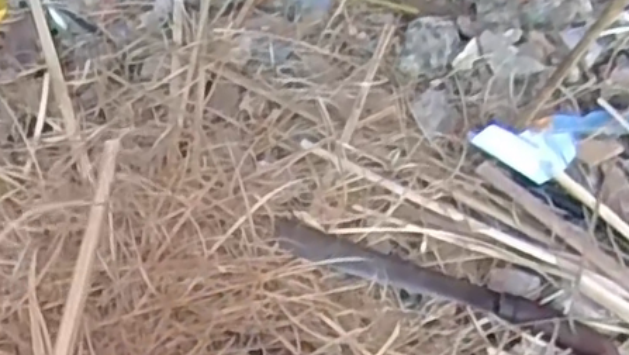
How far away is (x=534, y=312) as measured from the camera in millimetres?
899

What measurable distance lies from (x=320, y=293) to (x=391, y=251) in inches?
4.76

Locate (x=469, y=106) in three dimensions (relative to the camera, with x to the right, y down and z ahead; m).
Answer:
(0.226, -0.104, 1.178)

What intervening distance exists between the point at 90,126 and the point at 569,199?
636 millimetres

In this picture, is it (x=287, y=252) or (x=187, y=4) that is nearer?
(x=287, y=252)

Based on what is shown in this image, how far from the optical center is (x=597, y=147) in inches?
44.73

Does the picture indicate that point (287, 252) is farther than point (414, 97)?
No

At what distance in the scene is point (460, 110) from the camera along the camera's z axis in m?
1.169

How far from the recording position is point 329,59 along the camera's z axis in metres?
1.219

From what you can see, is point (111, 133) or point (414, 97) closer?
point (111, 133)

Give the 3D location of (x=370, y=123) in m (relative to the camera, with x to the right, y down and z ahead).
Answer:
(0.078, -0.076, 1.115)

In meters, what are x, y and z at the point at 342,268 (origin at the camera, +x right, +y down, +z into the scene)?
(0.033, 0.109, 0.946)

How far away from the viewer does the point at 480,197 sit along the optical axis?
1.043 metres

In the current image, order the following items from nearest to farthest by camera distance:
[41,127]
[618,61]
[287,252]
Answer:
[287,252] < [41,127] < [618,61]

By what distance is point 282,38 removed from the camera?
1.230m

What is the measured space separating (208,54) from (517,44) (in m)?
0.475

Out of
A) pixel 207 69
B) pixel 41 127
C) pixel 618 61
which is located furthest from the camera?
pixel 618 61

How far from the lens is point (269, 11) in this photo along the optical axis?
1.265 metres

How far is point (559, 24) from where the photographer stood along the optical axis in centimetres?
131.2

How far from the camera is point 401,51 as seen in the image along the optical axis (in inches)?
48.92

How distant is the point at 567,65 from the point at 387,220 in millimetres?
454

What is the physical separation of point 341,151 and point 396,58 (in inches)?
11.55

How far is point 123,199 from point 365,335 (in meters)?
0.326
